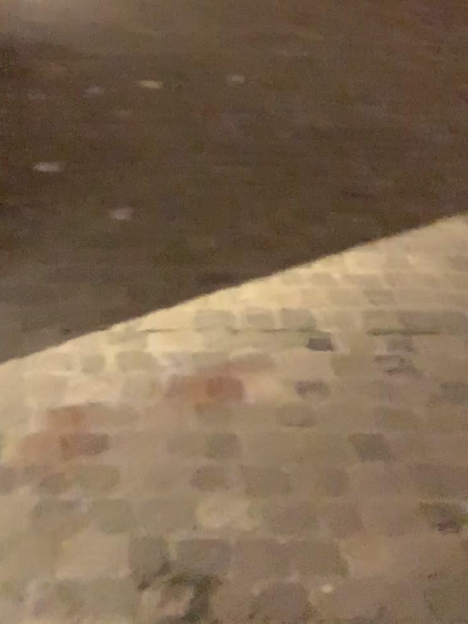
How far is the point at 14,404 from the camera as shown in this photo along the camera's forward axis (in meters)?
2.25

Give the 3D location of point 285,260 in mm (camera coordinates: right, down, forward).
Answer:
(144, -145, 2905)

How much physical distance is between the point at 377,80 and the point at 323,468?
2656 millimetres

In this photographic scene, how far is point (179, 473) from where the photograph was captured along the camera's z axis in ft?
6.85

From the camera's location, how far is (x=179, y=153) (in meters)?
3.56

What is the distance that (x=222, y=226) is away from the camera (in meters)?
3.07

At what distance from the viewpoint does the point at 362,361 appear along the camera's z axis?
8.12ft

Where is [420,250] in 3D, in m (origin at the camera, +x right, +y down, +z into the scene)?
(0.54, -0.18, 3.01)

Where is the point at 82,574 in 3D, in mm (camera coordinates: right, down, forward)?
(-261, 447, 1838)

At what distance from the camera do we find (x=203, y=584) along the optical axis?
6.03 ft

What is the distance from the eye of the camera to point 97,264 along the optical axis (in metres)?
2.82

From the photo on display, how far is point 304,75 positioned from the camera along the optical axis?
4413mm

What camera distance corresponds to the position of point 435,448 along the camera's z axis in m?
2.21
